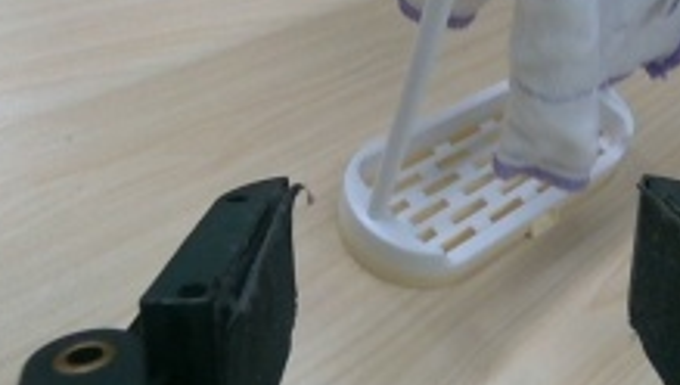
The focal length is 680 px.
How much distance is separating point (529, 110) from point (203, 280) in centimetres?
15.9

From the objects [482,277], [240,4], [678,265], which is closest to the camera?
[678,265]

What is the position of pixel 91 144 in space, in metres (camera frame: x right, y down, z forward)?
(-0.107, -0.021, 0.307)

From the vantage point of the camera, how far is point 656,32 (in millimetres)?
252

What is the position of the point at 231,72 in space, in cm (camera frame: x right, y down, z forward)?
(-5.4, -6.1, 34.8)

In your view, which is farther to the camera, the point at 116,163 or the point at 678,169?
the point at 678,169

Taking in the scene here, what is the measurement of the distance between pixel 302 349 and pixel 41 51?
0.657ft

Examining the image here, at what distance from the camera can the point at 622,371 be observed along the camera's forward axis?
264 mm

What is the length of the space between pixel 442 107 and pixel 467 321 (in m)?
0.126

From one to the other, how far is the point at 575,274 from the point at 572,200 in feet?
0.137

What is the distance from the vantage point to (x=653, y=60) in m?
0.268

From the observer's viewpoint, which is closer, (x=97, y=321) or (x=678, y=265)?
(x=678, y=265)

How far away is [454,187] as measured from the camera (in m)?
0.300

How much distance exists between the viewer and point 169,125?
1.047 feet

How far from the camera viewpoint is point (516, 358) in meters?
0.263

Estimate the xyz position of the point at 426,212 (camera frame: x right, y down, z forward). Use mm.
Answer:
(38, 9, 289)

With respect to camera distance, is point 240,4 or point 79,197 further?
point 240,4

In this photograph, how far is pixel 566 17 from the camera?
19.4 cm

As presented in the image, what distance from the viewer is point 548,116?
0.208 m

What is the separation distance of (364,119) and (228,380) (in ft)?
0.898

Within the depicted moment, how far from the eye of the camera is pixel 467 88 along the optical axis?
364mm

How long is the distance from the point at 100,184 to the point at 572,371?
8.18 inches

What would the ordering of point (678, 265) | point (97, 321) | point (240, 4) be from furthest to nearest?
point (240, 4) → point (97, 321) → point (678, 265)
